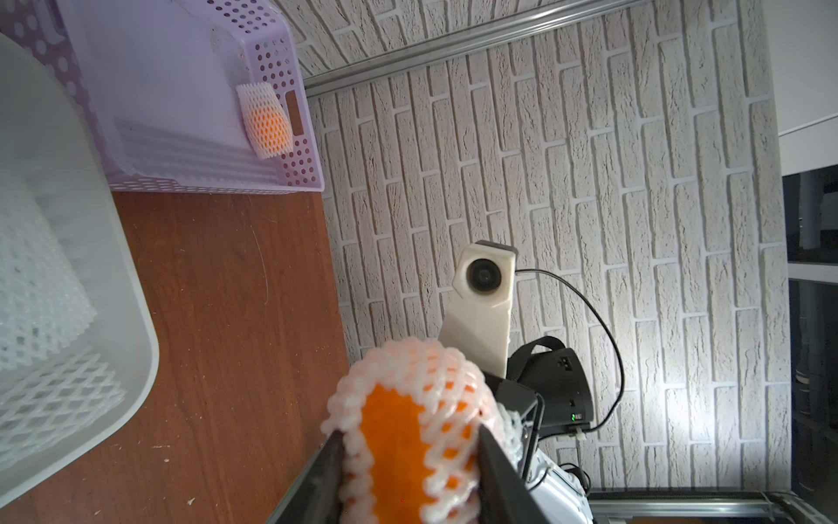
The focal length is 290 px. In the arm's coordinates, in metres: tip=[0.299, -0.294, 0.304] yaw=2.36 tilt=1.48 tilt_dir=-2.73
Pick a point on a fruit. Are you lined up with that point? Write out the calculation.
Fruit: at (389, 453)
Spot straight below the gripper: left of the picture
Error right in the picture ~ -0.017 m (measured parallel to the ground, though from here the point appears right of the landing spot)
Error up in the picture ~ -0.007 m
Picture right, in the arm's axes = (cos(yaw), sin(yaw)) = (cos(2.36), sin(2.36)) = (-0.710, 0.704)
Picture up, in the arm's axes = (-sin(yaw), cos(yaw)) = (-0.704, -0.710)
Move = error right * picture right + error up * picture up = -0.017 * (-0.710, 0.704) + (-0.007) * (-0.704, -0.710) = (0.017, -0.007) m
Target = tip + move = (0.299, -0.294) + (0.017, -0.007) = (0.316, -0.301) m
Distance to move = sqrt(0.017**2 + (-0.007)**2) = 0.018 m
Lined up (within 0.02 m)? 0.018 < 0.02, so yes
